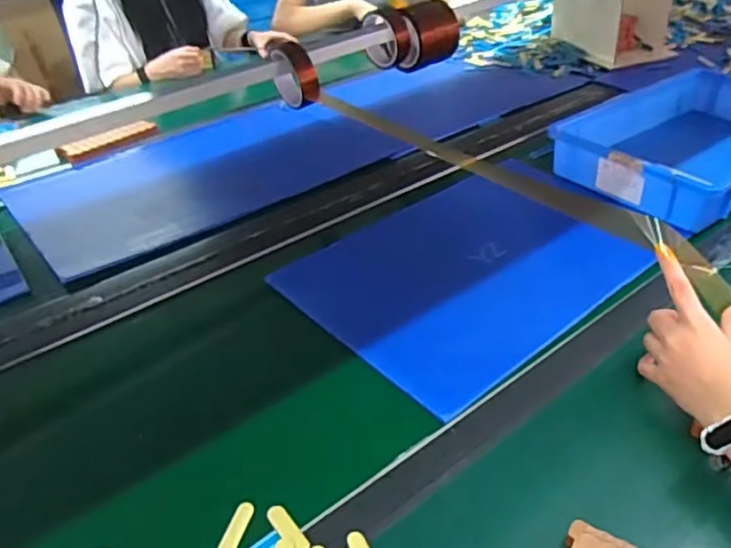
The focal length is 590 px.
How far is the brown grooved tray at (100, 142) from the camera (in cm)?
110.4
